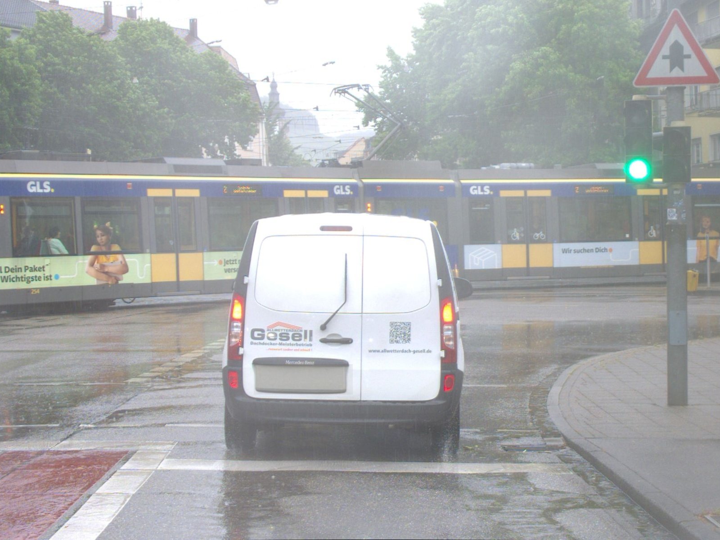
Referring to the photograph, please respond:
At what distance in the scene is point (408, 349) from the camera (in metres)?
10.7

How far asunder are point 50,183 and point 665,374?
18095 mm

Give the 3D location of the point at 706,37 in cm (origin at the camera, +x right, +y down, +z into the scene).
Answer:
(329, -220, 1462)

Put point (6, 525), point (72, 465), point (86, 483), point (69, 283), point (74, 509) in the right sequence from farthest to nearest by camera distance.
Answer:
1. point (69, 283)
2. point (72, 465)
3. point (86, 483)
4. point (74, 509)
5. point (6, 525)

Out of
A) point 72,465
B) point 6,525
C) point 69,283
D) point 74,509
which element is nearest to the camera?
point 6,525

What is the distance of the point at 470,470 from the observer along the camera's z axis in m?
10.7

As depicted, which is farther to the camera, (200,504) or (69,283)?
(69,283)

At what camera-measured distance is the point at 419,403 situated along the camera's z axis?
10.7m

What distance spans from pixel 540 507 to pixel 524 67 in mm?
54372

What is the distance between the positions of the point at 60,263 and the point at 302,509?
23.1m

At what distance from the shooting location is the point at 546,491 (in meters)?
9.90

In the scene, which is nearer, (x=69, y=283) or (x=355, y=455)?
(x=355, y=455)

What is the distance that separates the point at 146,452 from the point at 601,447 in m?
3.47

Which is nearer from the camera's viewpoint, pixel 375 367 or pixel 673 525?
pixel 673 525

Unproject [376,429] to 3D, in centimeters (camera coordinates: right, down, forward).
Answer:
(11, 109, 1063)

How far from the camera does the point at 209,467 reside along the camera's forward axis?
423 inches

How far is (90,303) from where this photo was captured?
3367 cm

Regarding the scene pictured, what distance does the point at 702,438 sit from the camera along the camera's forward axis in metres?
12.5

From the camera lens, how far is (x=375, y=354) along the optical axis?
1071cm

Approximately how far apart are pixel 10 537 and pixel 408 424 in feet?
10.9

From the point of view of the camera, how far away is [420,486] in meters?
10.1

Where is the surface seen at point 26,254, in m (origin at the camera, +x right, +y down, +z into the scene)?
(-7.01, -0.33, 32.47)

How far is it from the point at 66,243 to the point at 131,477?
23188mm
